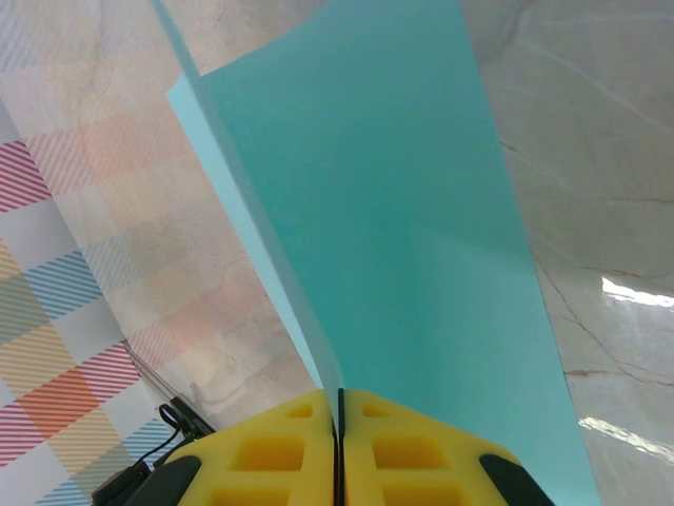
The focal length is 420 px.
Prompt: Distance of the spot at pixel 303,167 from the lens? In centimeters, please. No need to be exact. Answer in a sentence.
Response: The camera's distance to the spot at pixel 303,167 comes out to 15 cm.

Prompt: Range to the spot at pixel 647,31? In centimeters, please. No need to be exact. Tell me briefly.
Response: The spot at pixel 647,31 sits 7 cm from the camera.

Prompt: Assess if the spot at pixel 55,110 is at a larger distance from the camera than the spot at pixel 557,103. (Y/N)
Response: Y

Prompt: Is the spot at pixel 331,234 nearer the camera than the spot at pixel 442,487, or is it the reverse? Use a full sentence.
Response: Of the two, the spot at pixel 331,234 and the spot at pixel 442,487, the one nearest the camera is the spot at pixel 442,487.

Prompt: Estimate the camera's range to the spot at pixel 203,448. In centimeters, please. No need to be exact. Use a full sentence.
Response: In this image, the depth of the spot at pixel 203,448 is roughly 7 cm.

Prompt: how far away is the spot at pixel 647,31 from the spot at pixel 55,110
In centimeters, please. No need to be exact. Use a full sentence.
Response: In the real scene, the spot at pixel 55,110 and the spot at pixel 647,31 are separated by 42 cm, point to point.

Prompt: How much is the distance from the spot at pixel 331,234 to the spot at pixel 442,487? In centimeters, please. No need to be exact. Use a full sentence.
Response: In the real scene, the spot at pixel 331,234 and the spot at pixel 442,487 are separated by 10 cm, point to point.

